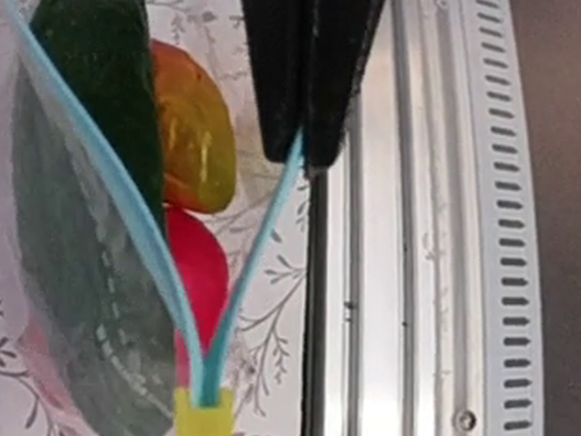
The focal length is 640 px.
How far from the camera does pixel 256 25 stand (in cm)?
9.0

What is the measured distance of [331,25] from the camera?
8.9 centimetres

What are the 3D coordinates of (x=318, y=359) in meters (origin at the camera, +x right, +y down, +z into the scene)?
(0.013, 0.066, 0.293)

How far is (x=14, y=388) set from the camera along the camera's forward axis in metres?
0.25

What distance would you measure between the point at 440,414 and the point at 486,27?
231 mm

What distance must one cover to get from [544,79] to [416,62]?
9.4cm

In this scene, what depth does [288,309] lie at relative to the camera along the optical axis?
0.29m

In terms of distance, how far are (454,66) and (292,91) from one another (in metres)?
0.28

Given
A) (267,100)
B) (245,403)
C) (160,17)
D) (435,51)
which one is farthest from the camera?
(435,51)

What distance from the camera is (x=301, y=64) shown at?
0.310 ft

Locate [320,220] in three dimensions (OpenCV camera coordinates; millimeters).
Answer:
(15, 1, 310)

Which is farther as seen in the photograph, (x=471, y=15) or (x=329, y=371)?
(x=471, y=15)

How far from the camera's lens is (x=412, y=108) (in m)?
0.34

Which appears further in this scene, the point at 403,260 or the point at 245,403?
the point at 403,260

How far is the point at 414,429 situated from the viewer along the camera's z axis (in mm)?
297

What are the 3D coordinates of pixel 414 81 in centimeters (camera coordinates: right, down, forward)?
(6.9, -7.5, 34.6)

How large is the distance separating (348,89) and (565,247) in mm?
299

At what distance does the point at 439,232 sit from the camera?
1.071ft

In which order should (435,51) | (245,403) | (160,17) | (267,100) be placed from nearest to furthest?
(267,100) → (245,403) → (160,17) → (435,51)

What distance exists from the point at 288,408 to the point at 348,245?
84 mm

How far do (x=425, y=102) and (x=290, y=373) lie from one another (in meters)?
0.16

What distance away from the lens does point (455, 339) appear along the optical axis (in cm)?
31.5
